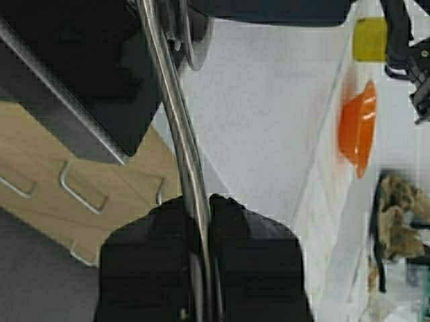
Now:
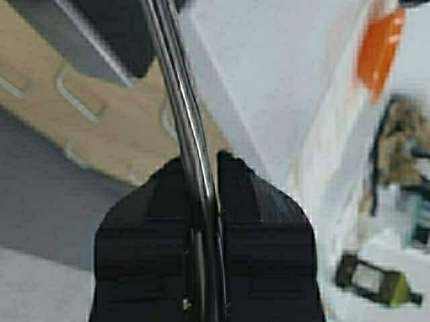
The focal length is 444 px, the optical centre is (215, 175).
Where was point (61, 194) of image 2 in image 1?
[66, 295]
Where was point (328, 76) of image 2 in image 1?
[310, 153]
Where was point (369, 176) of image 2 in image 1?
[372, 250]
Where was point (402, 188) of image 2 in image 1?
[408, 261]
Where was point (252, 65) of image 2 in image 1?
[233, 144]
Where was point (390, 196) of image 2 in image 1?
[398, 271]
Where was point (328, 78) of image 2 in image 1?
[311, 155]
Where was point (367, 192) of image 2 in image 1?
[373, 268]
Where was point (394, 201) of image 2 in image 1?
[403, 276]
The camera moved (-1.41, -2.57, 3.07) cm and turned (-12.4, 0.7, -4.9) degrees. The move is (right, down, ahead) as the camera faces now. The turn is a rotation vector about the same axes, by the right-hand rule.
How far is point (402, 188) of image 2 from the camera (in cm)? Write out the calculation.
Same point in image 1: (408, 261)
Lens distortion: small
Without the rotation = (408, 261) rotated by (12.4, -0.7, 4.9) degrees = (394, 179)
Disparity in y = 179 - 188 = -9 px, too small to triangulate
Depth ≈ 151.0 cm
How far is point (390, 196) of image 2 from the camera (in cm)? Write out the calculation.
Same point in image 1: (398, 271)
Lens distortion: small
Without the rotation = (398, 271) rotated by (12.4, -0.7, 4.9) degrees = (382, 188)
Disparity in x = 382 - 390 = -8 px, too small to triangulate
Depth ≈ 151.2 cm
